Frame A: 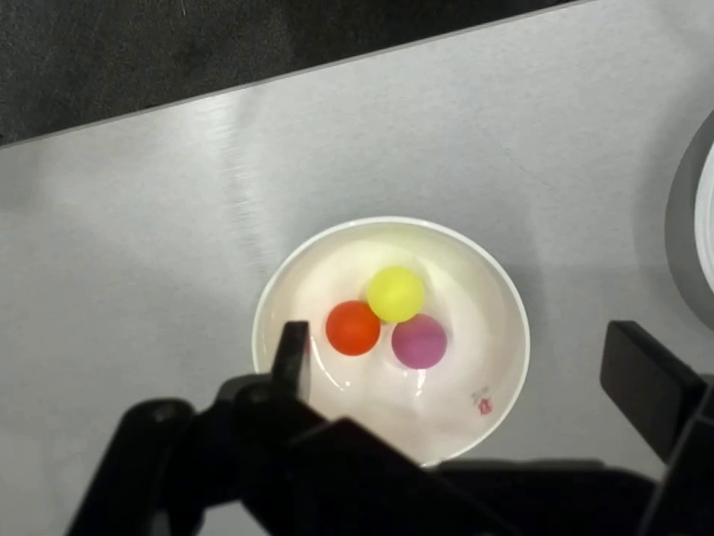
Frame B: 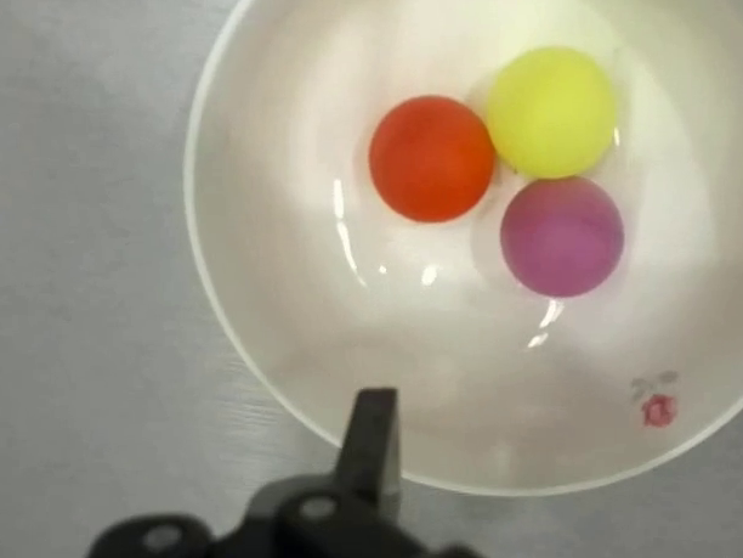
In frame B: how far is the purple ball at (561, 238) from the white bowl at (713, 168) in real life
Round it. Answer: 5 cm
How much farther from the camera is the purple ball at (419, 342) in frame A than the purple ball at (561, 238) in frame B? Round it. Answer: 10 cm
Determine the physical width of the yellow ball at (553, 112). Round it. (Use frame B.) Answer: 4 cm
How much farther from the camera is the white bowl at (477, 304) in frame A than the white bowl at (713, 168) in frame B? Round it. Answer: 10 cm
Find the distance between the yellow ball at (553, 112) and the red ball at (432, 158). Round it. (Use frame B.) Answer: 4 cm
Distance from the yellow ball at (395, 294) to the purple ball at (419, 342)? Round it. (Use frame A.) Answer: 4 cm
